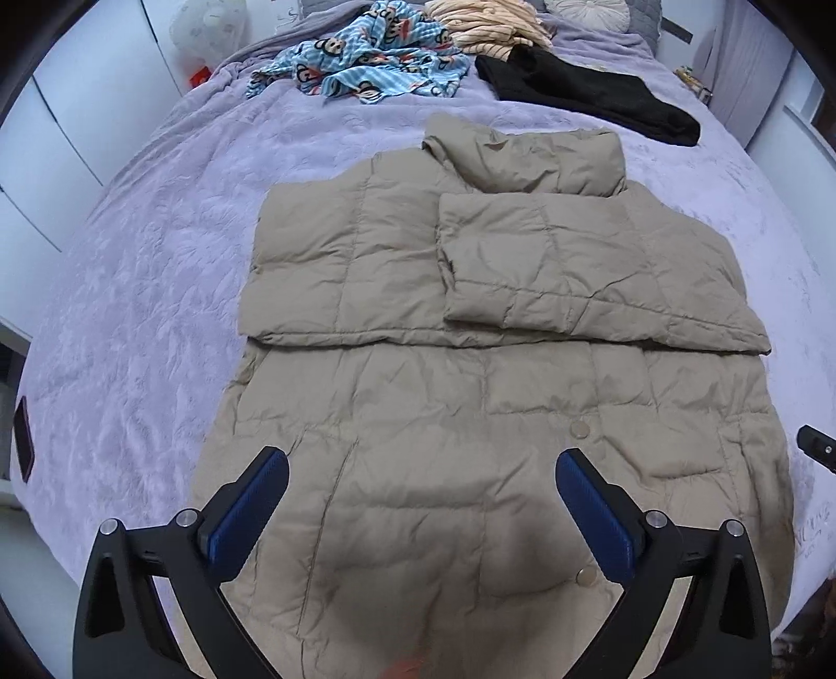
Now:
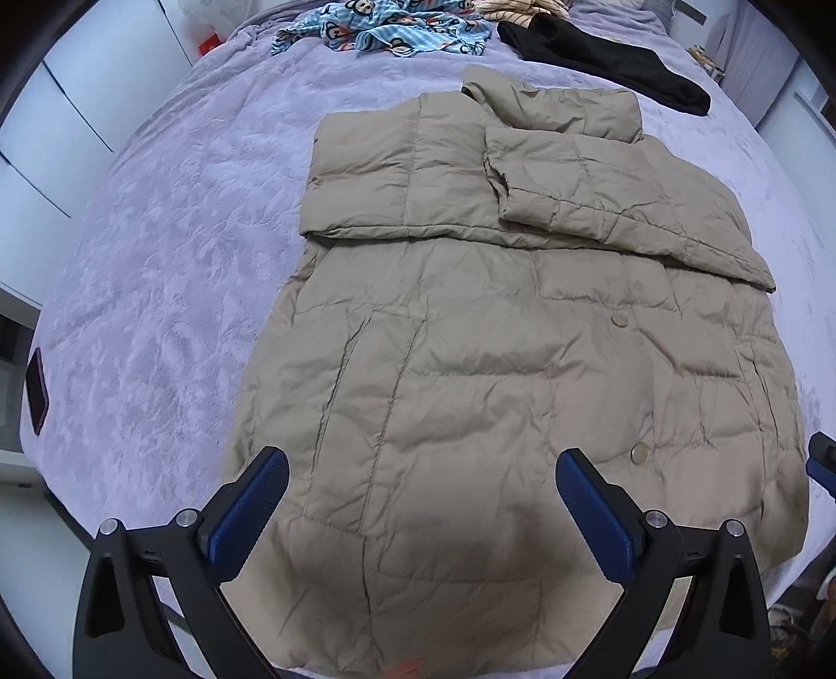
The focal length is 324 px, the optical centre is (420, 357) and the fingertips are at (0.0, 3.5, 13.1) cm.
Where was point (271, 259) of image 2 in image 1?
[218, 354]
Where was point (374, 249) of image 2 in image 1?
[309, 357]
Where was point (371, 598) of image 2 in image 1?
out of view
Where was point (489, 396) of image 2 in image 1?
[417, 530]
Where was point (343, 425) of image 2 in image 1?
[277, 546]
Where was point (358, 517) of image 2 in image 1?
[296, 623]
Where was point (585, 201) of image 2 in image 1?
[549, 286]
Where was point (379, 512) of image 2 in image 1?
[314, 621]
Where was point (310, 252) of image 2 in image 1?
[248, 354]
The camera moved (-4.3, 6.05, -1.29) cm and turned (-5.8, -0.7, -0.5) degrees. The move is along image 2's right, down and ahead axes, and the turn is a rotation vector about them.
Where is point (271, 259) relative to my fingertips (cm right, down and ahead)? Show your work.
Same point in image 1: (218, 354)
Lens distortion: too large to triangulate
Depth ~ 26.6 cm
Right of the camera ~ -13.7 cm
Down from the camera ~ -9.0 cm
Offset = (right, down, depth) - fingertips = (-13.7, -9.0, 26.6) - (0.0, 3.5, 13.1) = (-13.7, -12.5, 13.5) cm
Would the fingertips close on that exact spot? no
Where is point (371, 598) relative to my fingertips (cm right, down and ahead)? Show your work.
Same point in image 1: out of view, so can't triangulate
Depth ~ 15.0 cm
Right of the camera ~ -2.9 cm
Down from the camera ~ 14.1 cm
Offset = (right, down, depth) - fingertips = (-2.9, 14.1, 15.0) - (0.0, 3.5, 13.1) = (-2.9, 10.6, 1.9) cm
Would the fingertips close on that exact spot? no
